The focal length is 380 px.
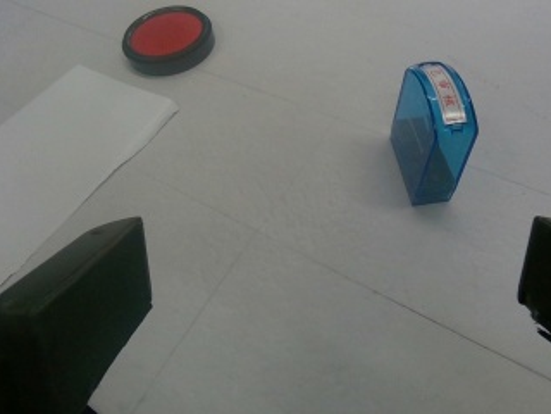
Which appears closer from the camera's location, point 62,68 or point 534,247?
point 534,247

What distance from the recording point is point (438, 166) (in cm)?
16.9

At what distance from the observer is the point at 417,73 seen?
0.17m

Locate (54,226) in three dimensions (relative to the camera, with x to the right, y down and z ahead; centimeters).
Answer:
(-12.8, 1.2, 22.5)

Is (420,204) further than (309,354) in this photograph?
Yes

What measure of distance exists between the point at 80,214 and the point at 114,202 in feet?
0.07

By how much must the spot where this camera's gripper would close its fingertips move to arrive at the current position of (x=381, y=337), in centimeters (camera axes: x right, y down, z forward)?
(3.2, 5.2, 5.4)

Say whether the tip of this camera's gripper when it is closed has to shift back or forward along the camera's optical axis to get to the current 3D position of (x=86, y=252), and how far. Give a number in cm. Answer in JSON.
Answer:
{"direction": "back", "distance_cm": 3.8}

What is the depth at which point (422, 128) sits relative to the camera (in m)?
0.17

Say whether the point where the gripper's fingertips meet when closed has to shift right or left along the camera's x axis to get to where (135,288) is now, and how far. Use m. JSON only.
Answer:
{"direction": "left", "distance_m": 0.047}

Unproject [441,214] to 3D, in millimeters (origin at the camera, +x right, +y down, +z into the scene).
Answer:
(88, 4, 192)

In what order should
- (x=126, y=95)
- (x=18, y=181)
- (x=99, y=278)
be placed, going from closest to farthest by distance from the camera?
(x=99, y=278)
(x=18, y=181)
(x=126, y=95)

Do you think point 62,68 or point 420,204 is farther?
point 62,68

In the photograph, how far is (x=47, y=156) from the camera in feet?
0.84

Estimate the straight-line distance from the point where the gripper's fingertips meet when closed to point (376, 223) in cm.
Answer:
9.2

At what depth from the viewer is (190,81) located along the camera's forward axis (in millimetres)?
275

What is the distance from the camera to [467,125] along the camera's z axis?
152 mm

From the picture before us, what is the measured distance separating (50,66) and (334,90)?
22.8 cm

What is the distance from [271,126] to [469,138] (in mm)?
123

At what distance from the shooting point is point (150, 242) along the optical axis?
210 mm

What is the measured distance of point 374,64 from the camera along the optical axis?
258mm

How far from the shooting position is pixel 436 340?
161 mm

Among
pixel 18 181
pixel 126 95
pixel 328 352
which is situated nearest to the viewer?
pixel 328 352

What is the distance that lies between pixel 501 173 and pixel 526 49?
11.2 cm

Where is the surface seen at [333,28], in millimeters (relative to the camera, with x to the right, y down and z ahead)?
(45, -137, 285)

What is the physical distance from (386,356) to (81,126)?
24.2cm

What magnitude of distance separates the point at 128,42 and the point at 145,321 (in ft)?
0.69
